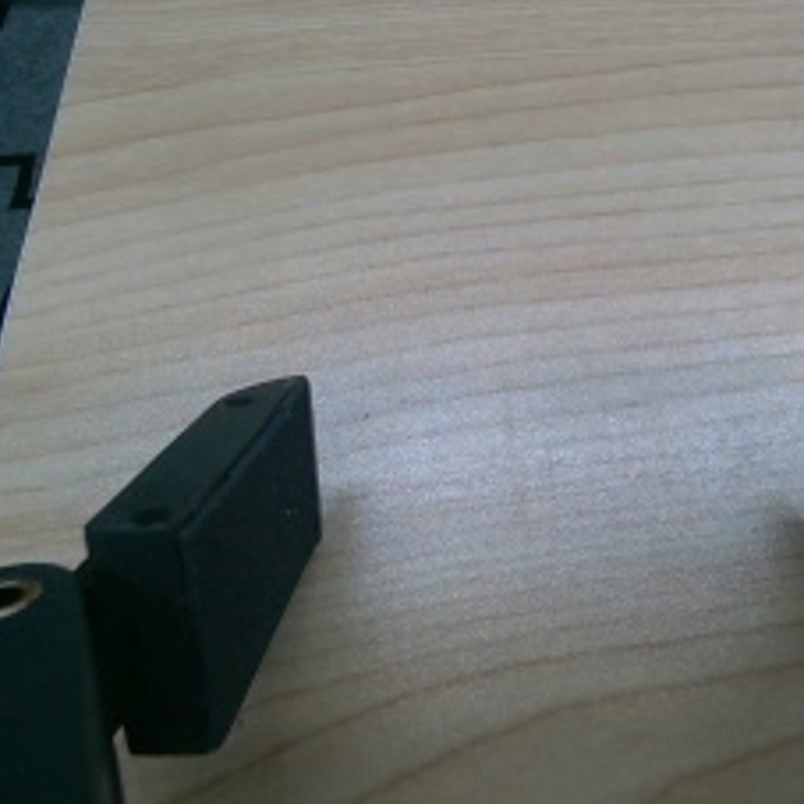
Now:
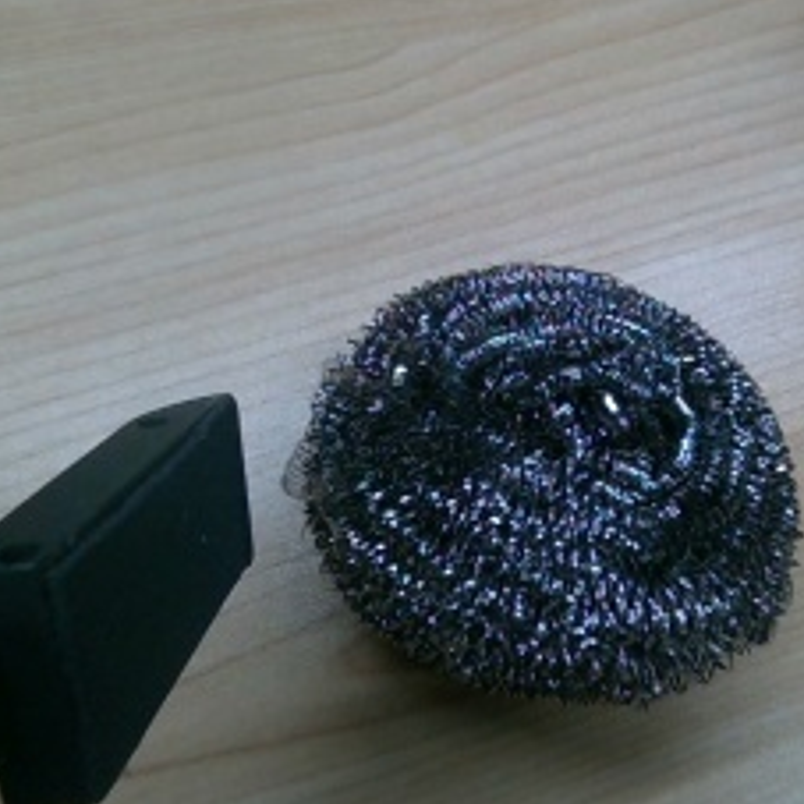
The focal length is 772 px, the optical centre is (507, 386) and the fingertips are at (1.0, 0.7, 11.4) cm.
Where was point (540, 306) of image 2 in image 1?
out of view
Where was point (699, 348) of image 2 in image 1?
out of view
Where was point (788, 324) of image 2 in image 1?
out of view
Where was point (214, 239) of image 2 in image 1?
out of view
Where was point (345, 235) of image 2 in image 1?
out of view
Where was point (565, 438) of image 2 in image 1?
out of view
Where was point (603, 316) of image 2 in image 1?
out of view
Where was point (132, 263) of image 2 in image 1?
[724, 213]
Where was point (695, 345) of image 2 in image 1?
out of view
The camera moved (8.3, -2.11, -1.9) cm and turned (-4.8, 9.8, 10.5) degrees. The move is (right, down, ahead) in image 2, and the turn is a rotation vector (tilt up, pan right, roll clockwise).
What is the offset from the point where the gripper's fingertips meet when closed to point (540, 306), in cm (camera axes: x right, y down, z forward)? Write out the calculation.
Same point in image 1: out of view, so can't triangulate
Depth: about 11.9 cm
Right of the camera = (x - centre x) * depth / focal length = (540 - 507) * 11.9 / 772 = 0.5 cm
Down from the camera = (y - centre y) * depth / focal length = (306 - 386) * 11.9 / 772 = -1.2 cm
From the fingertips = (right, down, depth) - fingertips = (0.5, -1.2, 11.9) - (1.0, 0.7, 11.4) = (-0.5, -1.9, 0.5) cm
Between the fingers? maybe
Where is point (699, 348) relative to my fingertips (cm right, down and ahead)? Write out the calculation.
Same point in image 1: out of view, so can't triangulate
Depth: about 10.3 cm
Right of the camera = (x - centre x) * depth / focal length = (699 - 507) * 10.3 / 772 = 2.6 cm
Down from the camera = (y - centre y) * depth / focal length = (348 - 386) * 10.3 / 772 = -0.5 cm
From the fingertips = (right, down, depth) - fingertips = (2.6, -0.5, 10.3) - (1.0, 0.7, 11.4) = (1.6, -1.2, -1.1) cm
Between the fingers? maybe
